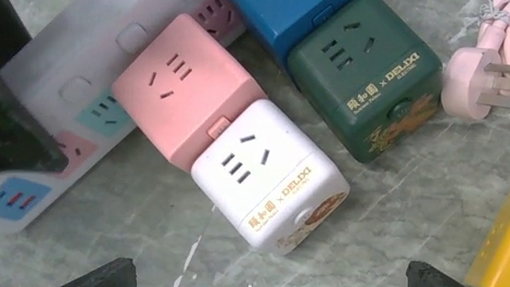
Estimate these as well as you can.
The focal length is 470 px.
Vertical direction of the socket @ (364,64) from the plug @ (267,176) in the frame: up
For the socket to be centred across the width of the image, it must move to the left.
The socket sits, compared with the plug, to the right in the photo.
